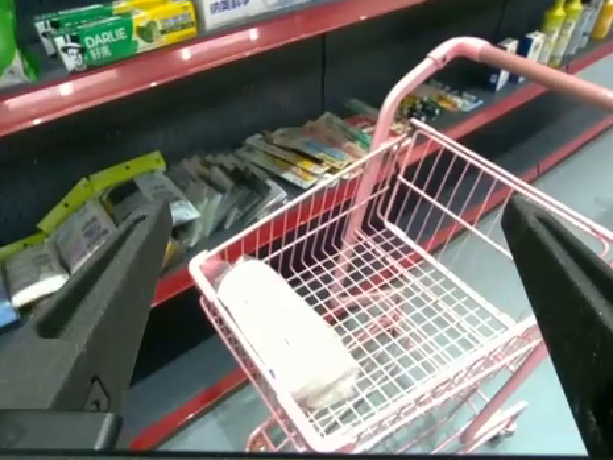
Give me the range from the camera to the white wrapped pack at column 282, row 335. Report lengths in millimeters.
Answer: The camera is 512 mm from the white wrapped pack at column 282, row 335.
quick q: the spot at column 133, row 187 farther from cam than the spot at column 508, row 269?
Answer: No.
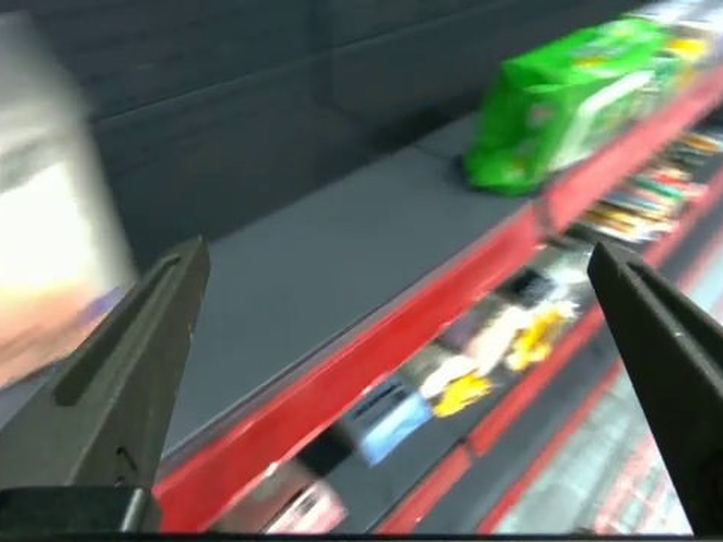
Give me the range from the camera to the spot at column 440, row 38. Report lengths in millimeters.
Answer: The camera is 713 mm from the spot at column 440, row 38.
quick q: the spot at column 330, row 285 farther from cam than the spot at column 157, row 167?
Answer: No.
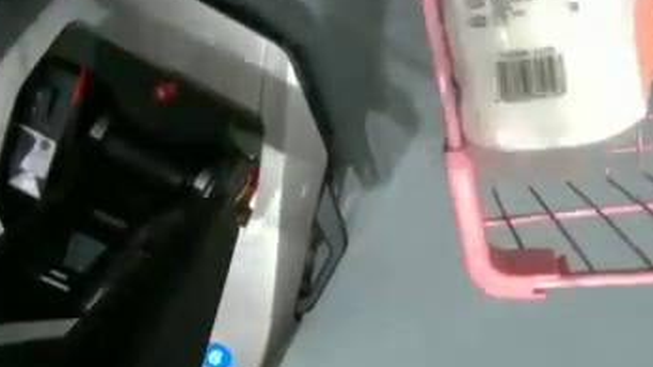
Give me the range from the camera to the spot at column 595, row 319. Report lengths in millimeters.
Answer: The camera is 1074 mm from the spot at column 595, row 319.
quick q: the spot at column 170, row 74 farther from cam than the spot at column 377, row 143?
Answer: No.
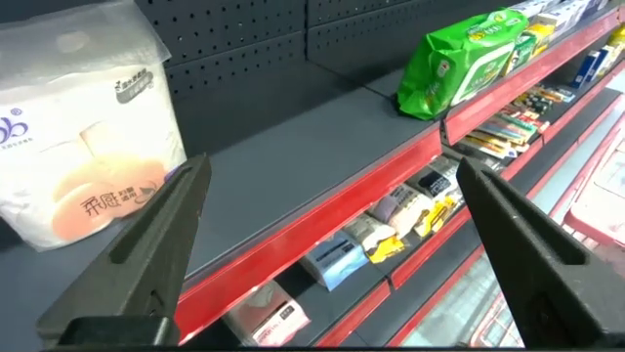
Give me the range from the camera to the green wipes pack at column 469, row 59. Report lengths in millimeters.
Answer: The camera is 394 mm from the green wipes pack at column 469, row 59.
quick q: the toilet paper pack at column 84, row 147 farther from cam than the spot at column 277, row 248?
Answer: No.
